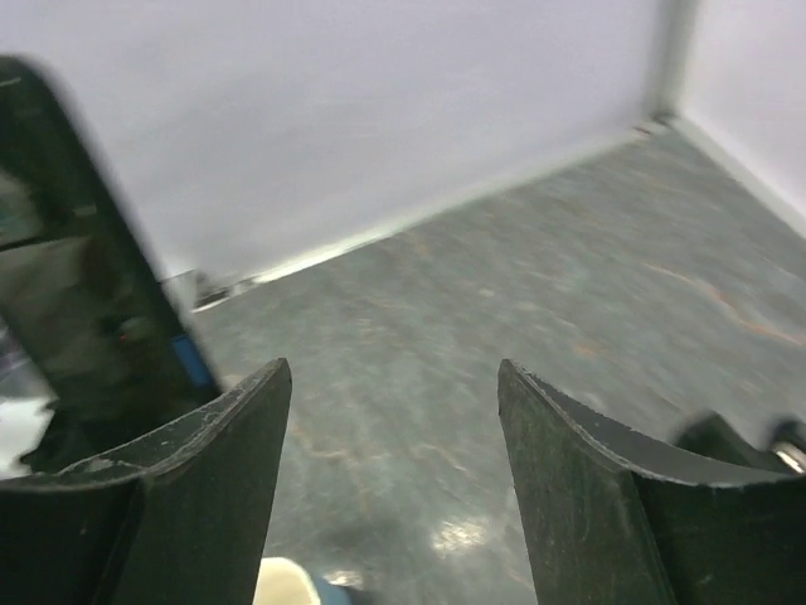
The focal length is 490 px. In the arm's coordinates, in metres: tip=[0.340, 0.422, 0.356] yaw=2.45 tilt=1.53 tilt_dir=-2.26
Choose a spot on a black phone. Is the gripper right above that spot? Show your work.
Black phone: pixel (88, 311)
Going straight down, the gripper lands at: (483, 572)
Gap right in the picture ≈ -0.091 m
Gap up in the picture ≈ 0.017 m
Picture right, in the arm's axes = (cos(yaw), sin(yaw)) = (cos(2.45), sin(2.45)) = (-0.770, 0.638)
Picture up, in the arm's axes = (-sin(yaw), cos(yaw)) = (-0.638, -0.770)
Move = gap right · picture right + gap up · picture up = -0.091 · (-0.770, 0.638) + 0.017 · (-0.638, -0.770) = (0.059, -0.071) m
New position = tip + move = (0.340, 0.422) + (0.059, -0.071) = (0.399, 0.351) m
Length of the move = √(0.059² + (-0.071)²) = 0.092 m
Lined up (within 0.02 m)? 0.092 ≥ 0.02, so no
